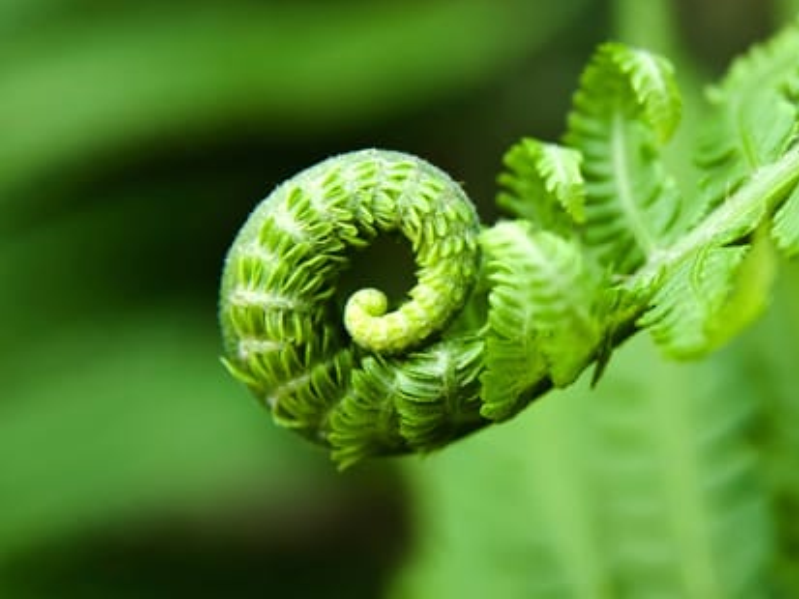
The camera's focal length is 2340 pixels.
How much does the green fern leaf at <625, 153> measure along its longest side (inches)? A rough figure will do.
1 in.
Could you estimate how far the green fern leaf at <625, 153> is from the camera (inches)? A rough figure will do.
11 in.
What is the depth value of the spiral shape (inches)? A rough figure will do.
10 in.
Does the spiral shape stretch wider than 2.1 in?
No.
